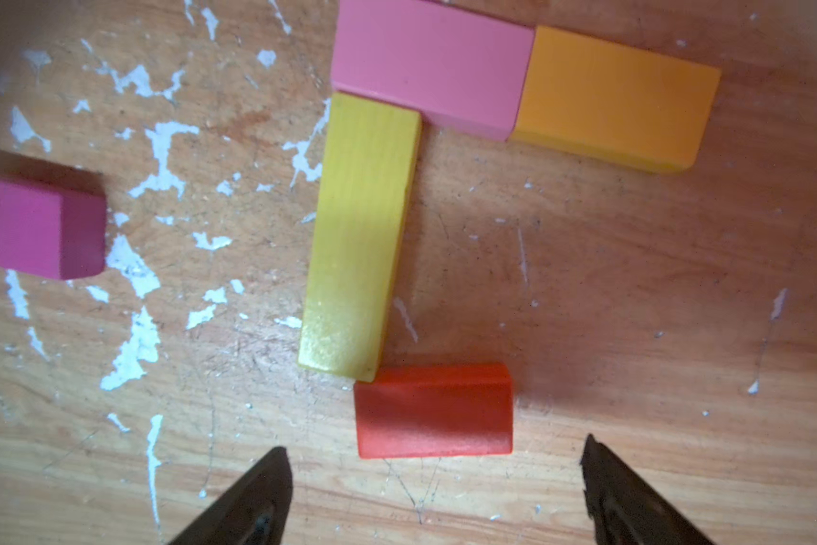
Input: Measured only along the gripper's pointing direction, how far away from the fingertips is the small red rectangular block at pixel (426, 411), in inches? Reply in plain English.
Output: The along-axis distance from the fingertips to the small red rectangular block at pixel (426, 411) works out to 0.9in.
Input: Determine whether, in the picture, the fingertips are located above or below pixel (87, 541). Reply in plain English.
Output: In the picture, the fingertips are above pixel (87, 541).
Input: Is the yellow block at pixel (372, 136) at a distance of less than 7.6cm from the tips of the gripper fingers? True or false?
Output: false
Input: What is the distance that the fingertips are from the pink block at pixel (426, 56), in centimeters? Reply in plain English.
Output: The pink block at pixel (426, 56) is located 11.8cm from the end effector's fingertips.
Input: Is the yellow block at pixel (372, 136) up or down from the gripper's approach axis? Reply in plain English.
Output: For pointing at the yellow block at pixel (372, 136), the required vertical shift in gripper coordinates is up.
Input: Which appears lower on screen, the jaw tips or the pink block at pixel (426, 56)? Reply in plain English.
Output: In the image, the jaw tips appear lower than the pink block at pixel (426, 56).
